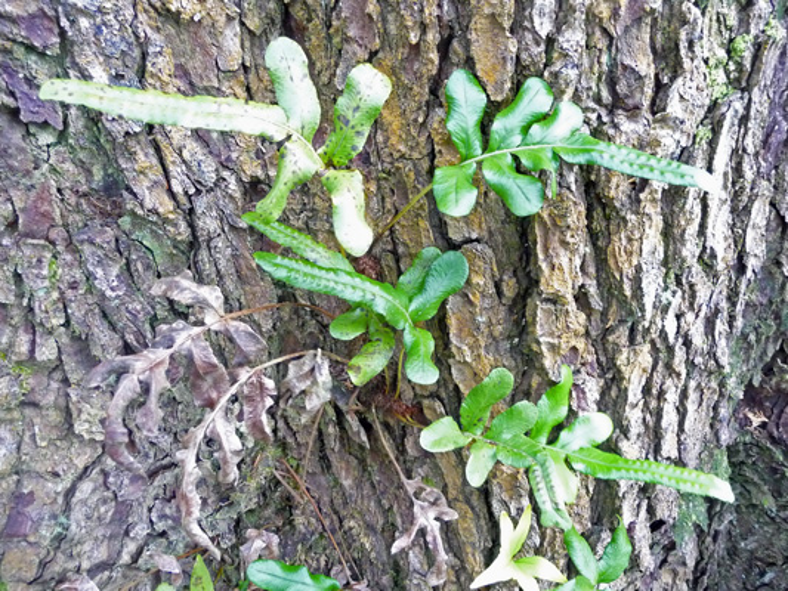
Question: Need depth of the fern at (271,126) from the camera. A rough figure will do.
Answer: 34 cm, roughly.

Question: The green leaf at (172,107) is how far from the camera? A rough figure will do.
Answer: Around 31 cm.

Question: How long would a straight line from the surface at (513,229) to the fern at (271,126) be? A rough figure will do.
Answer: They're about 16 cm apart.

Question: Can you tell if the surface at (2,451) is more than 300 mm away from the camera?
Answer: yes

